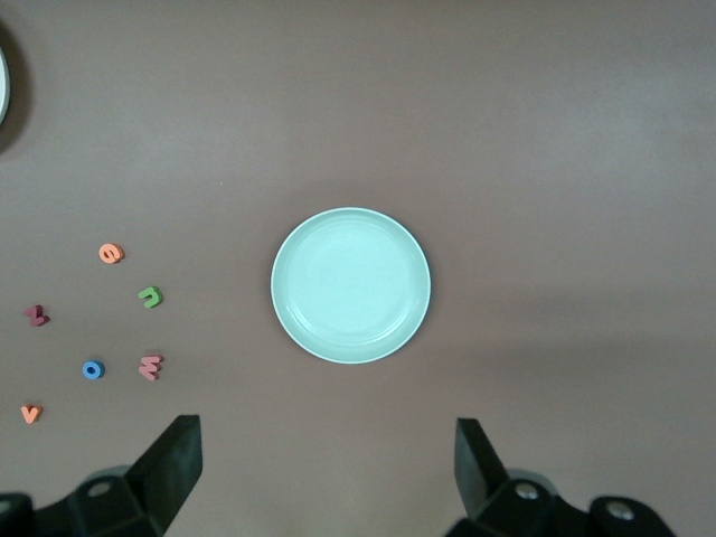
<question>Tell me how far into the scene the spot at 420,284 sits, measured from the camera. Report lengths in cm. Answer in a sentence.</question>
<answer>Along the camera's viewing axis, the spot at 420,284 is 54.4 cm out.</answer>
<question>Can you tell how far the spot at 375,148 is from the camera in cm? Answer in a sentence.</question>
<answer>The estimated depth of the spot at 375,148 from the camera is 53.5 cm.</answer>
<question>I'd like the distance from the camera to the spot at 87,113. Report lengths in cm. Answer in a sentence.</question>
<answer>In camera coordinates, the spot at 87,113 has a depth of 53.9 cm.</answer>
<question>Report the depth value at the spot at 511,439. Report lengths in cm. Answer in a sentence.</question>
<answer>The distance between the lens and the spot at 511,439 is 58.8 cm.</answer>
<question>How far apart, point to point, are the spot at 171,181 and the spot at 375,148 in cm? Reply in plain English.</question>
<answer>Straight-line distance, the spot at 171,181 to the spot at 375,148: 26.2 cm.</answer>
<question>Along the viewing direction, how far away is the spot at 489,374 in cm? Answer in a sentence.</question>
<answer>The spot at 489,374 appears at a camera distance of 57.5 cm.</answer>
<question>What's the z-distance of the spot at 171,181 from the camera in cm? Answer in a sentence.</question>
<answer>The picture puts the spot at 171,181 at a depth of 54.9 cm.</answer>
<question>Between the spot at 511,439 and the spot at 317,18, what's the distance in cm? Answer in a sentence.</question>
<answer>Measured in 3D, the distance from the spot at 511,439 to the spot at 317,18 is 59.6 cm.</answer>
